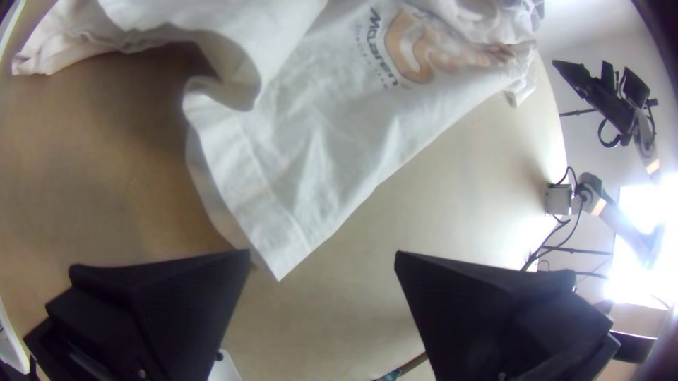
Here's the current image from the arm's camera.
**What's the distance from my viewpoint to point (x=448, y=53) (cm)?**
19.8 centimetres

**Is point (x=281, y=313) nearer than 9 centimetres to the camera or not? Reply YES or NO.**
NO

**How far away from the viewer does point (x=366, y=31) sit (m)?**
0.174 metres

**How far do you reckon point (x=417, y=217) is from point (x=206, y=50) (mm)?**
204 millimetres

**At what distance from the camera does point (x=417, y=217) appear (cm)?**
20.8 centimetres

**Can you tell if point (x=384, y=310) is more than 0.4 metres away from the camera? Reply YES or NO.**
NO

